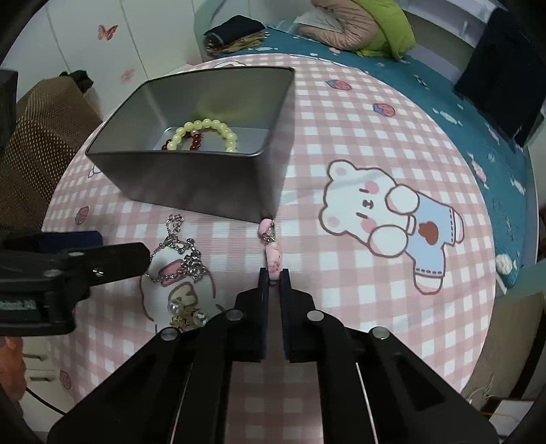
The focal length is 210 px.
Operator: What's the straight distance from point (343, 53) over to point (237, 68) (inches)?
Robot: About 46 in
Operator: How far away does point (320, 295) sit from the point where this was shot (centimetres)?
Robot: About 12 cm
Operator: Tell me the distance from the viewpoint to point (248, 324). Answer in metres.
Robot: About 0.08 m
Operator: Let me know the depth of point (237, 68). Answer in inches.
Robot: About 5 in
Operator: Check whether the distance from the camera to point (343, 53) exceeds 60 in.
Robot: No
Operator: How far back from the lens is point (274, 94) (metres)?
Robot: About 0.14 m
